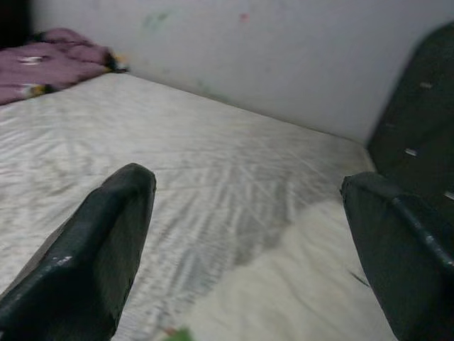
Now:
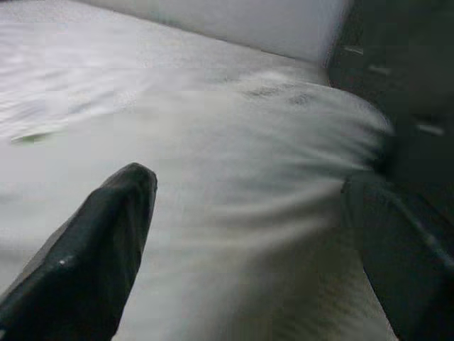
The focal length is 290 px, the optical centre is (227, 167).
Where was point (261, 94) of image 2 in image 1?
hidden
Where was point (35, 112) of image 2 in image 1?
hidden
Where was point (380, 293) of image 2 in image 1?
on the gripper
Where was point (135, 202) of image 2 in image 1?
on the gripper
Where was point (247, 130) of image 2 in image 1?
out of view
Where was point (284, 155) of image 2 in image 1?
out of view
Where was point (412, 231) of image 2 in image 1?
on the gripper
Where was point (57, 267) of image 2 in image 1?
on the gripper
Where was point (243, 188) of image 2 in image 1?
out of view
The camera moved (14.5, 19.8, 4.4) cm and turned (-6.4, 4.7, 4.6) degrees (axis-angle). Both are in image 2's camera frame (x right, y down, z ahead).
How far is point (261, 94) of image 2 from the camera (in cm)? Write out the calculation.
In image 1: hidden, so can't triangulate
Depth: about 39.9 cm
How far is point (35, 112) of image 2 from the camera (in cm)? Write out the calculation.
In image 1: hidden, so can't triangulate
Depth: about 55.9 cm
